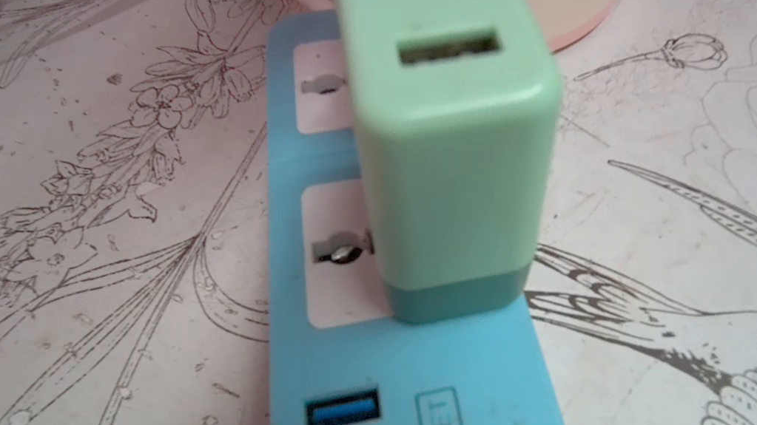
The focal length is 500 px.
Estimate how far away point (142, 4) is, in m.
0.198
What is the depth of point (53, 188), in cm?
15.2
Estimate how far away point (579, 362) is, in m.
0.119
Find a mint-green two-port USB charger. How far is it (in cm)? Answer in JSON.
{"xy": [454, 75], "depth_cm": 5.9}
